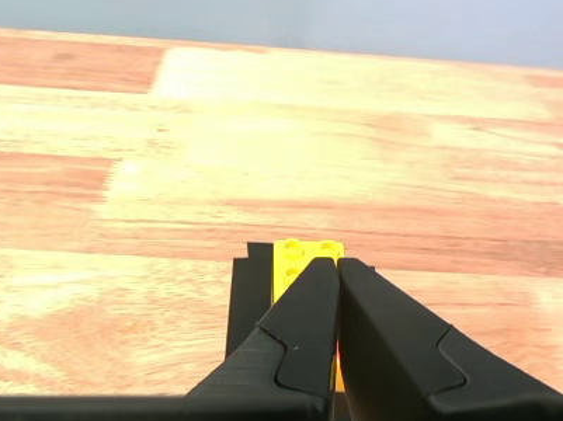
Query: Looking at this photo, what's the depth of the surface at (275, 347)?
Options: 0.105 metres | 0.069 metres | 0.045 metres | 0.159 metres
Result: 0.069 metres
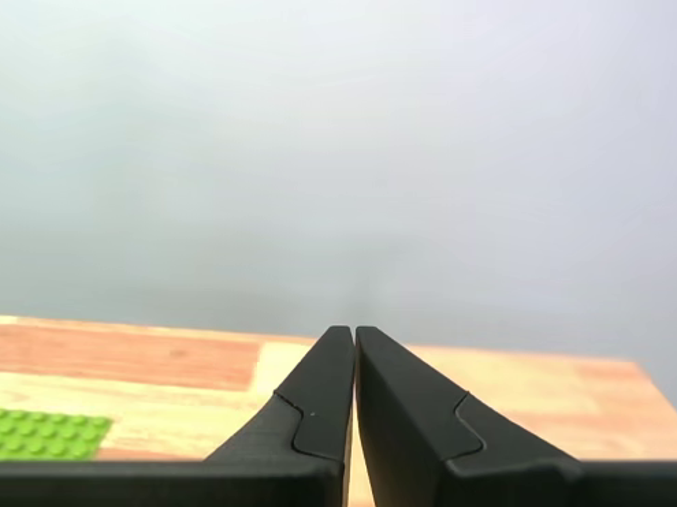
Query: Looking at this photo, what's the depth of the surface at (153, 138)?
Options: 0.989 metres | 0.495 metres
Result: 0.989 metres
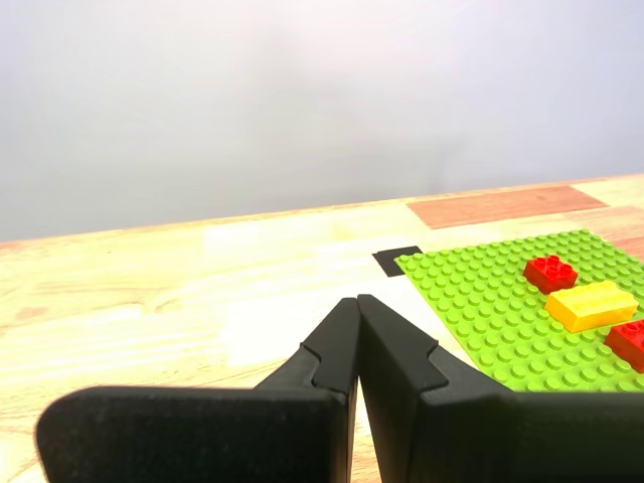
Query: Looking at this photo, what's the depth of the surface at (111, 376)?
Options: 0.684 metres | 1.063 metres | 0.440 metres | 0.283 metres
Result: 0.283 metres
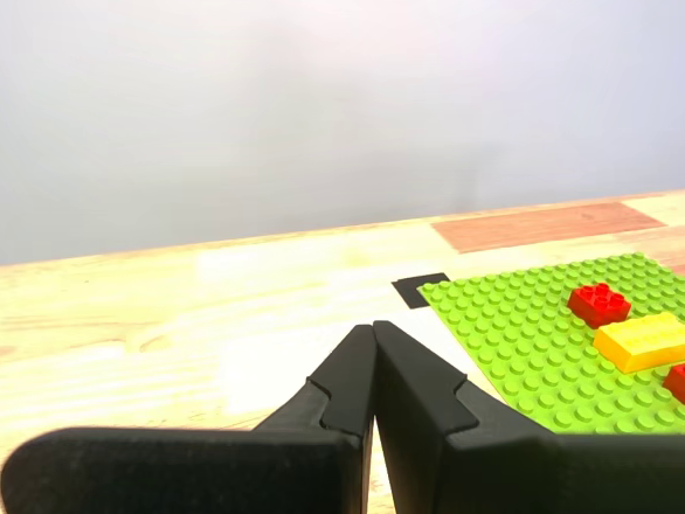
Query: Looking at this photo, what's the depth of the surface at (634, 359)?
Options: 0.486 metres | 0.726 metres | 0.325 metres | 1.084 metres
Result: 0.325 metres
